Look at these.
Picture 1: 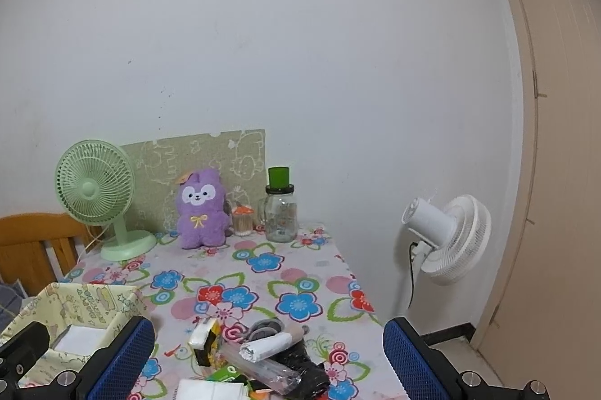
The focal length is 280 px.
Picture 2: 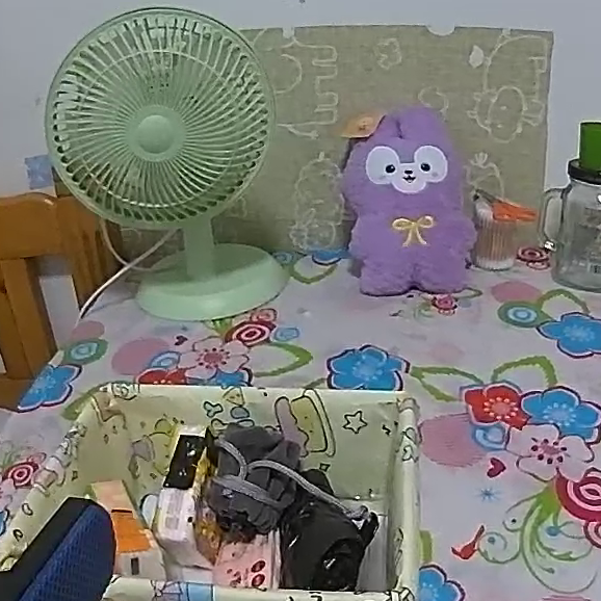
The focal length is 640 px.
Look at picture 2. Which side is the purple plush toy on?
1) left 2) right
2
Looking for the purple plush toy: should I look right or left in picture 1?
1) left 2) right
1
